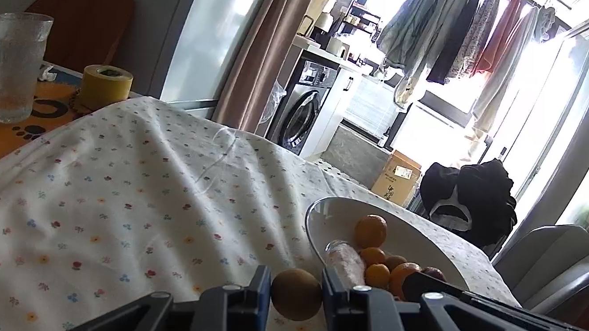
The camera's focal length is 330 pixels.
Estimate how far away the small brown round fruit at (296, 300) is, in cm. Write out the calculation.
Physical size ≈ 2.2 cm
Edge pixels: (296, 268), (296, 320)
Size in the image = 320 − 268 = 52 px
Depth = focal length × physical size / size in the image = 330 × 2.2 / 52 = 14.0 cm
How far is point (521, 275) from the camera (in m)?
0.945
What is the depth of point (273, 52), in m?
1.203
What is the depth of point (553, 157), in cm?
120.9
